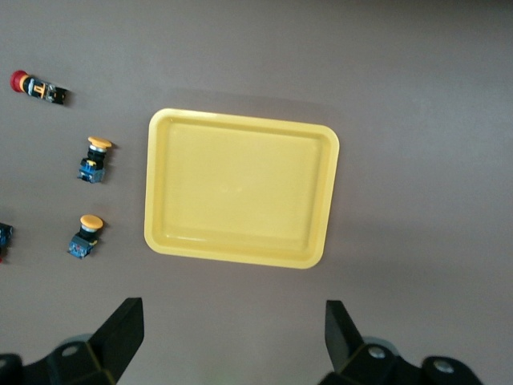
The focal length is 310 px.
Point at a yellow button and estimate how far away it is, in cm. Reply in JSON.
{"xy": [90, 220], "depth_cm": 58.5}
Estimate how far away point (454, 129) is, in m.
0.564
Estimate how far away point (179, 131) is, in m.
0.573
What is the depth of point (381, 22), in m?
0.534
